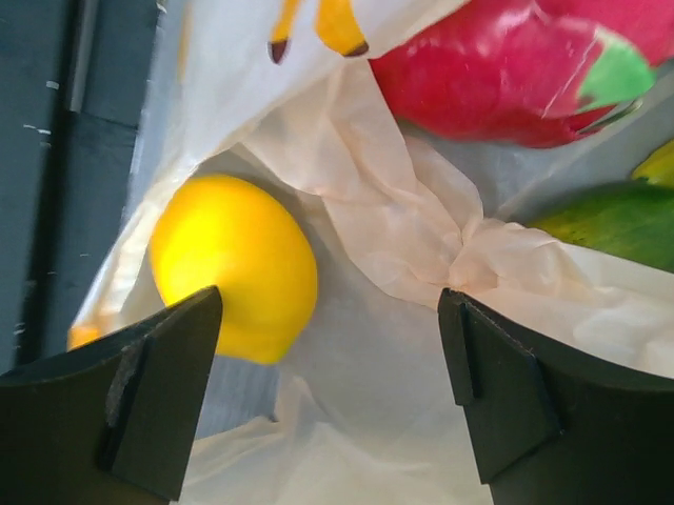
### In photo terms, if a rope tied to the lemon at (x=223, y=234) is pulled rightwards, does the lemon at (x=223, y=234) move away from the centre or toward the centre? Answer in JSON.
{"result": "toward the centre"}

### Is the strip of image to the left of the lemon at (x=223, y=234) wider than the strip to its right? Answer in JSON.
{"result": "no"}

